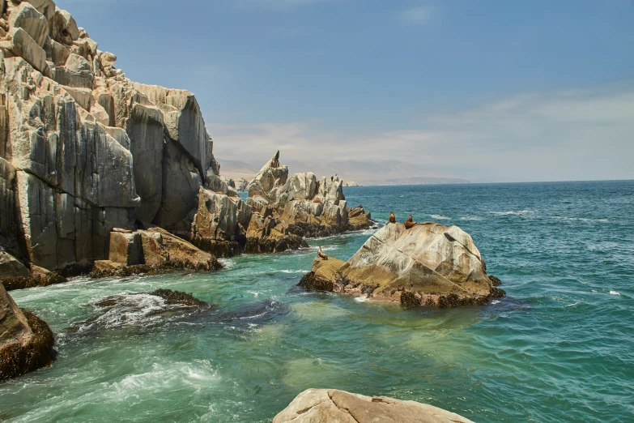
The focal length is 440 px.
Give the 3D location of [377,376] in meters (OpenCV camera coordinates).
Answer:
(1.71, 4.65, 12.52)

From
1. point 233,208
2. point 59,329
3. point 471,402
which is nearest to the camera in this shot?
point 471,402

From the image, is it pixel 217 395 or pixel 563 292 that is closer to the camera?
pixel 217 395

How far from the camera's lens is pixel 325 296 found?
70.9 ft

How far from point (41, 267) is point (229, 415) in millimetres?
17650

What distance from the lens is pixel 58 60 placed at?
2923cm

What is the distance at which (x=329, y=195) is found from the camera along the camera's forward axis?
53906 mm

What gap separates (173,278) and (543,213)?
60.3m

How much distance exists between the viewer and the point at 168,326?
16.9 m

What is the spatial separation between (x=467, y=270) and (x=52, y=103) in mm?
23065

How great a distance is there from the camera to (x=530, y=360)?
13859 millimetres

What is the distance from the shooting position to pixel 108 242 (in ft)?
87.2

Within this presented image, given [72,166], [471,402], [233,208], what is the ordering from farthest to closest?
[233,208]
[72,166]
[471,402]

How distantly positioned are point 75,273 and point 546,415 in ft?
78.0

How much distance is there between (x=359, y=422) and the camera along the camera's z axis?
6211 mm

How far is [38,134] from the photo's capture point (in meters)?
23.0

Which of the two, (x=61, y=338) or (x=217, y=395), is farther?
(x=61, y=338)

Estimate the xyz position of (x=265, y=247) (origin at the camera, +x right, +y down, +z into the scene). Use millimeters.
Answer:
(-4242, 2997, 36875)

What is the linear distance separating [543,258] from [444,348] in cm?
2014

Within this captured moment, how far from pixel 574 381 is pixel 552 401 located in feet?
5.62

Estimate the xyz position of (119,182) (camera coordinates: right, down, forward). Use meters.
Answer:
(-11.96, -1.74, 26.84)

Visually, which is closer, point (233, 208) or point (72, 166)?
point (72, 166)

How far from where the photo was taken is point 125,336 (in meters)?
15.6
